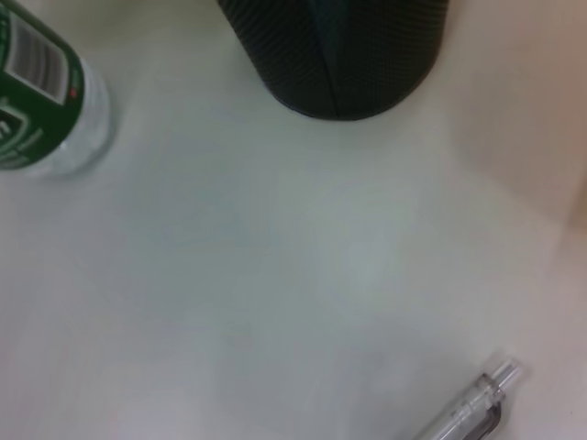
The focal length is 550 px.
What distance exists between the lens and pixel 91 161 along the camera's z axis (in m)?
0.239

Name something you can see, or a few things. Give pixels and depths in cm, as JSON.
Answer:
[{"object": "bottle", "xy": [36, 100], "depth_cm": 18.7}, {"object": "pen holder", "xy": [340, 54], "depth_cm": 17.1}]

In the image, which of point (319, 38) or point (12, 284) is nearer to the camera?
point (319, 38)

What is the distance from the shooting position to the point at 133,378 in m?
0.222

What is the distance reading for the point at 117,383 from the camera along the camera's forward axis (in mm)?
223

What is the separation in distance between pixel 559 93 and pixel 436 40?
2.12 inches

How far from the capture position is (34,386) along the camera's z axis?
0.229m

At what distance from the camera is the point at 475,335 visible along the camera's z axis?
20.4cm

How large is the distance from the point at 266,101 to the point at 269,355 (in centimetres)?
10.3

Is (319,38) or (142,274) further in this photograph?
(142,274)

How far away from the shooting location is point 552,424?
19.6 cm

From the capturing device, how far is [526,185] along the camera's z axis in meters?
0.209

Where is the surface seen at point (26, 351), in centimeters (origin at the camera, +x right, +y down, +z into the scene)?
(-11.3, 5.4, 23.2)

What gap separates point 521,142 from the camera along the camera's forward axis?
0.695 feet

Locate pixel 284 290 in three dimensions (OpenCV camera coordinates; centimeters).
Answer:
(-0.6, 2.7, 21.8)

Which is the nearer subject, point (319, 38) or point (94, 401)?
point (319, 38)

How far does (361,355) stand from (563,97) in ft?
0.406

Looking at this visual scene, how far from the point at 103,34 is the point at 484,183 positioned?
17.5cm
